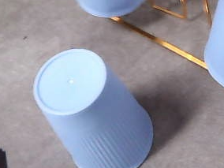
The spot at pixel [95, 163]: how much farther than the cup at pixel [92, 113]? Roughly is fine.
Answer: Around 0.05 m.
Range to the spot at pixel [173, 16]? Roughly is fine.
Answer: Around 0.40 m.
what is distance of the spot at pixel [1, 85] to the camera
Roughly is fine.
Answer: Around 0.41 m.
